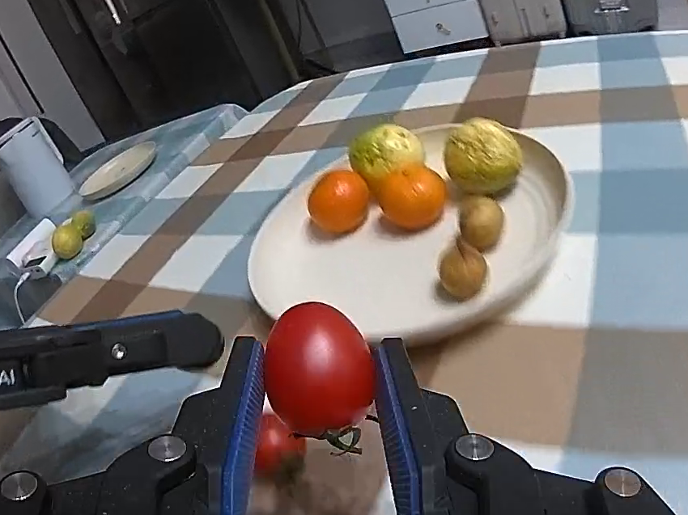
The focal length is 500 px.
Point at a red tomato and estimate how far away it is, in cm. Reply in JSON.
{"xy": [319, 368], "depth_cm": 11.5}
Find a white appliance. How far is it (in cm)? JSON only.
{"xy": [31, 167], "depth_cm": 104.9}
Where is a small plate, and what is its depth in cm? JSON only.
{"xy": [121, 170], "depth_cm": 99.0}
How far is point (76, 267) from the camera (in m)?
0.748
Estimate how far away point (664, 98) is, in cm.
31.2
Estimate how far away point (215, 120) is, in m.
1.066
